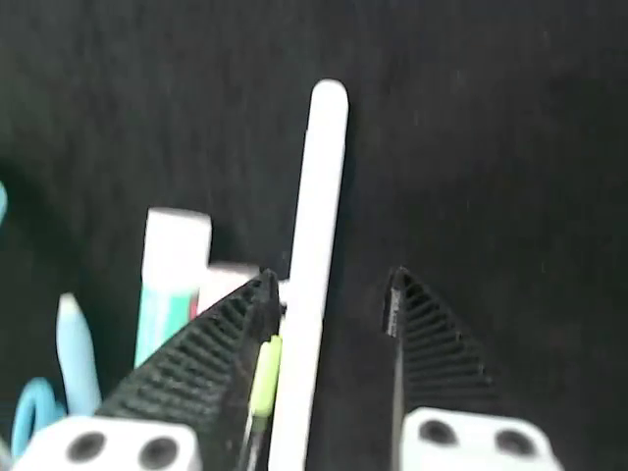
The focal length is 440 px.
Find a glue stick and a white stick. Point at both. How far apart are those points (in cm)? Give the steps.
Glue stick: pixel (178, 239), depth ≈ 14.3 cm
White stick: pixel (324, 152), depth ≈ 14.4 cm
Difference across the image ≈ 5.5 cm
Depth difference = 14.4 − 14.3 = 0.1 cm
Straight-line distance = √(difference across the image² + depth difference²) = √(5.5² + 0.1²) = 5.5 cm
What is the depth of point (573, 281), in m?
0.146
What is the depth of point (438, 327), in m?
0.110
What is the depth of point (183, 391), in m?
0.088
